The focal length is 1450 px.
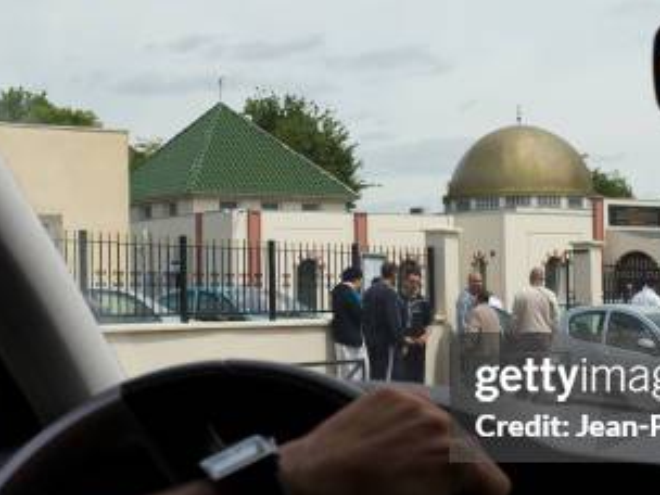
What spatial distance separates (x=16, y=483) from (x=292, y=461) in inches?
45.1

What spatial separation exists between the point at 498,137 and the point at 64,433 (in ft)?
193

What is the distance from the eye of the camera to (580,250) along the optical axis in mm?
29688

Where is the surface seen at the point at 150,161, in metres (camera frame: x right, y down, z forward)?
(-5.15, -2.47, 41.70)

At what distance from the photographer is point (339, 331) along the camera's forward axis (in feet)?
55.3

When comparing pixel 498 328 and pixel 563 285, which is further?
pixel 563 285

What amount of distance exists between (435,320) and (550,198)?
3928 cm

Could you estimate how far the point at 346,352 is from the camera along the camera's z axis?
1674 centimetres

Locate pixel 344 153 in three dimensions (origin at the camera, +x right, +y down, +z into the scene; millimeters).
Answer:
(546, -3656, 56111)

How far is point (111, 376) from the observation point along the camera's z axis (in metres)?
3.12

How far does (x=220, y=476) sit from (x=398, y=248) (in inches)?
897

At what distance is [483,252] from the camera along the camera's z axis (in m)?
35.7

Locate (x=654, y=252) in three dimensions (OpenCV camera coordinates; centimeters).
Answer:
(907, 15, 4047)

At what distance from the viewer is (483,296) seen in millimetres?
19185

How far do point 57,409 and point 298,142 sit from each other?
172 ft

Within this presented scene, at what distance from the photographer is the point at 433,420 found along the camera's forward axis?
1.39 meters

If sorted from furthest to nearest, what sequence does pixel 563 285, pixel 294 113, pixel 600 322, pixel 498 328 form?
pixel 294 113 > pixel 563 285 > pixel 498 328 > pixel 600 322

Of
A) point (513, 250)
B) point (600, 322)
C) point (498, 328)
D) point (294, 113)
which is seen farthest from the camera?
point (294, 113)

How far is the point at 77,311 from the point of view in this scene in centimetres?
307

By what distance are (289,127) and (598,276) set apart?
2757 centimetres

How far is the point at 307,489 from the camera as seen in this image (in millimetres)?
1367

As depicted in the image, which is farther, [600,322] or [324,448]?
[600,322]

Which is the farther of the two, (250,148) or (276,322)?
(250,148)
